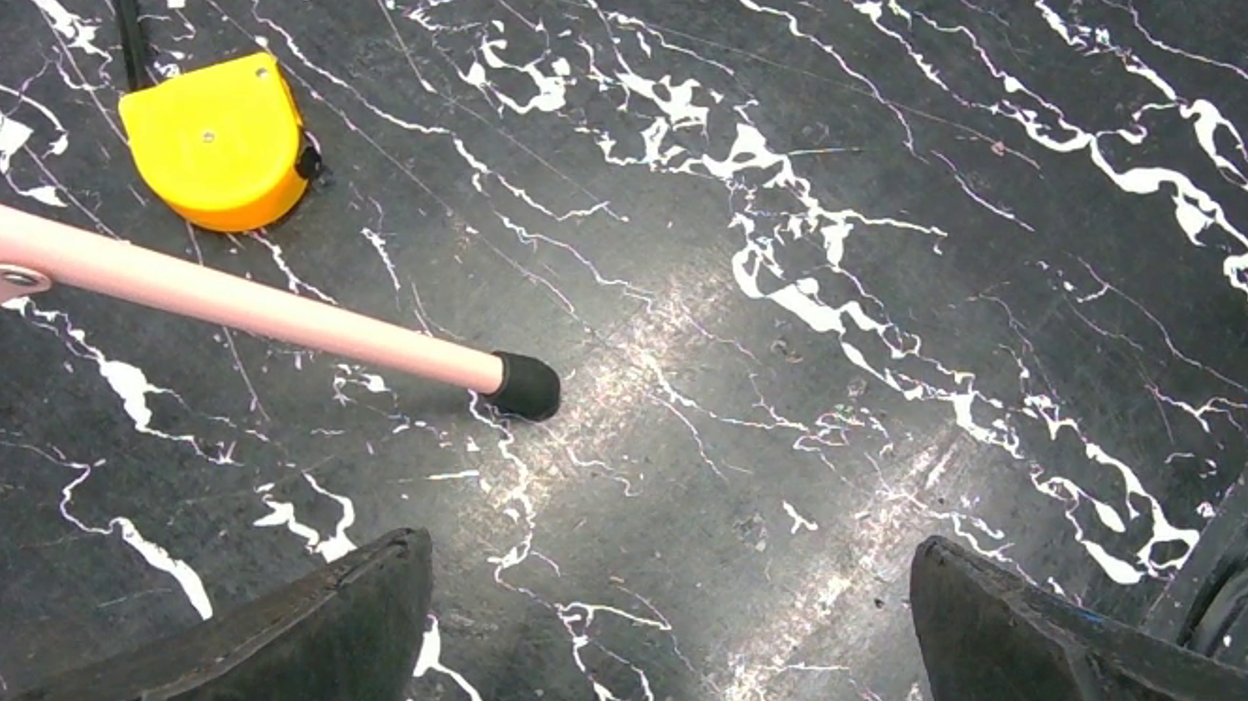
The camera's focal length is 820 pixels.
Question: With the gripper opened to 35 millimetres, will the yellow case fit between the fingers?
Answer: nope

